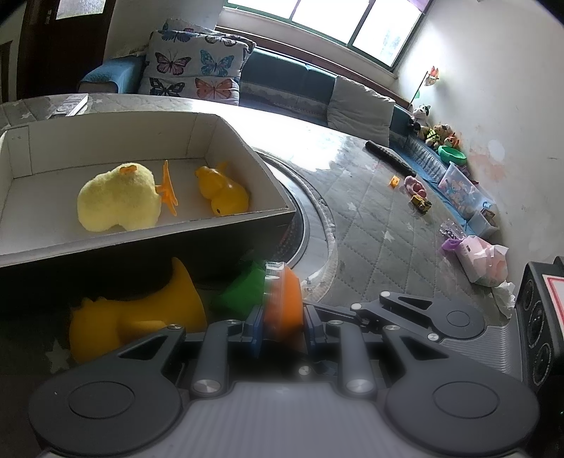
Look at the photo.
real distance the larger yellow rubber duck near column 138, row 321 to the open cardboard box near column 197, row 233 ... 7 centimeters
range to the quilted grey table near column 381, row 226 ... 39 centimeters
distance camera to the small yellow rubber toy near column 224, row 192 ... 25 centimeters
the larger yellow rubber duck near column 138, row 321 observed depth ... 13 centimeters
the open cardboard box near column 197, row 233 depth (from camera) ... 16 centimeters
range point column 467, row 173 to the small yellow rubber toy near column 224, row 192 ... 228 centimeters
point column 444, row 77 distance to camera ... 181 centimeters
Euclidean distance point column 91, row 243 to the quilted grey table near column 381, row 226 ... 38 centimeters
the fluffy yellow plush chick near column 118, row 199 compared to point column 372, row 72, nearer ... the fluffy yellow plush chick near column 118, row 199
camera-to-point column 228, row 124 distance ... 28 centimeters
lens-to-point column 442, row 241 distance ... 45 centimeters
